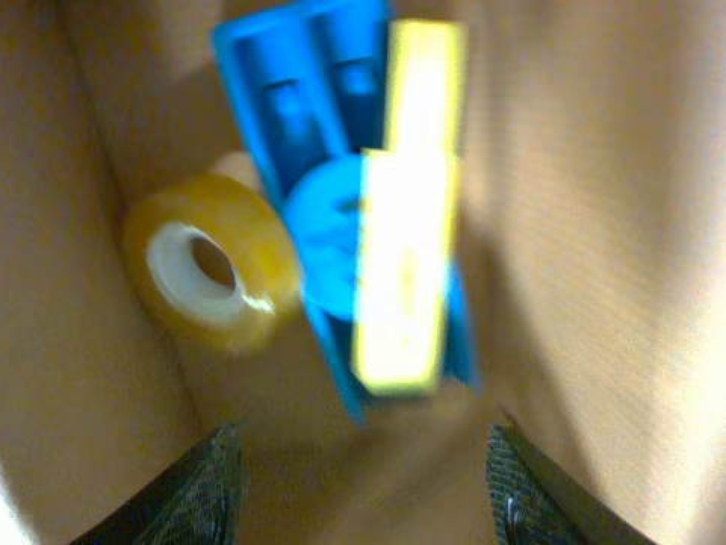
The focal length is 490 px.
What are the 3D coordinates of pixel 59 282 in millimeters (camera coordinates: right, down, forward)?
(-83, 3, 135)

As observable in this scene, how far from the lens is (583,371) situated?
14.8 centimetres

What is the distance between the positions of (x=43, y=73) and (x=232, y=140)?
5.7 cm

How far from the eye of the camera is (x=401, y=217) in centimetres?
14.8

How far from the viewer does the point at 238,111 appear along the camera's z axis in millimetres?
153

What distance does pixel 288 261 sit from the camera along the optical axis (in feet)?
0.52

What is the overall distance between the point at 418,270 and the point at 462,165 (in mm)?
53

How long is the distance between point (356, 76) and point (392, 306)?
73 mm

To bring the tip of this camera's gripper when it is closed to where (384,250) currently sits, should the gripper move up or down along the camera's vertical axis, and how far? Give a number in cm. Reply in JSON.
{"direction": "up", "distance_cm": 4.1}

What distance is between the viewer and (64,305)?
13.5 cm

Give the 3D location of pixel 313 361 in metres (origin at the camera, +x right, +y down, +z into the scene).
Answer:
(-0.020, 0.037, 0.205)

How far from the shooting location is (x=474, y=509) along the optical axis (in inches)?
7.01

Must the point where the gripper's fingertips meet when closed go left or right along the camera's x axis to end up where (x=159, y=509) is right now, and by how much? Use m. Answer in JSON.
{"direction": "left", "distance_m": 0.027}

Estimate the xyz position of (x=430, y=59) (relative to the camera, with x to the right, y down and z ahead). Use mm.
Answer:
(19, -59, 135)

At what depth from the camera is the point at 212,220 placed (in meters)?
0.15

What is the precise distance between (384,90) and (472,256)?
78 mm

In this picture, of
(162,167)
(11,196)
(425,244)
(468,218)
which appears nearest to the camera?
(11,196)

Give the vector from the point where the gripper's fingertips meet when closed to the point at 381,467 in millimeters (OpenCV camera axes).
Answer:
(7, 47, 112)

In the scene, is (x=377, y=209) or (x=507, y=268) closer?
(x=377, y=209)

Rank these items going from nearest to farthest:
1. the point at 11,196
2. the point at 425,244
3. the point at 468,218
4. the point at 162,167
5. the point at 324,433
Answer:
1. the point at 11,196
2. the point at 425,244
3. the point at 162,167
4. the point at 468,218
5. the point at 324,433

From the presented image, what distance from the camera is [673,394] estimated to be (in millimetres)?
119

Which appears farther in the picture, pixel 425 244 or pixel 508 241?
pixel 508 241

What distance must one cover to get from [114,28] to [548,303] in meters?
0.17

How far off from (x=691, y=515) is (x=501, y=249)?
101 millimetres

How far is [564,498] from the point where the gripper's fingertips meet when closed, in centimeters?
4.0

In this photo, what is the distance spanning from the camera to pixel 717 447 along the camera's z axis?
0.14 metres
